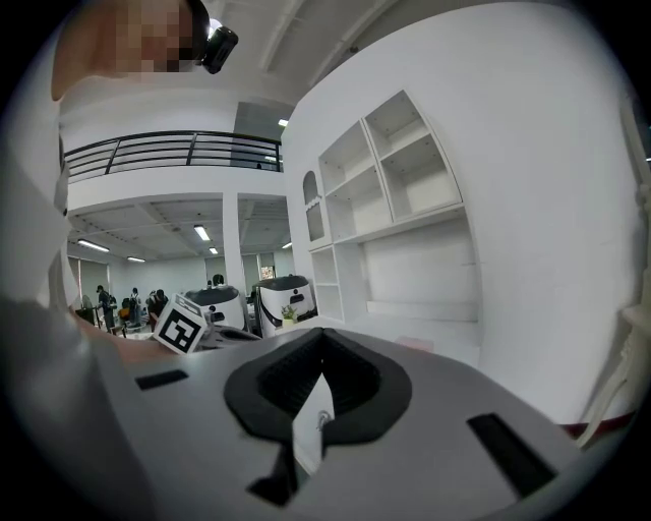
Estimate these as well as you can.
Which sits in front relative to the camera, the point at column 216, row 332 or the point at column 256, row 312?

point at column 216, row 332

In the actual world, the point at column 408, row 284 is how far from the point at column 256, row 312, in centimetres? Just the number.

154.7

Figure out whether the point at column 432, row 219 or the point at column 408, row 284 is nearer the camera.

point at column 432, row 219

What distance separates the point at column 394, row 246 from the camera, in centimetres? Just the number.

92.7

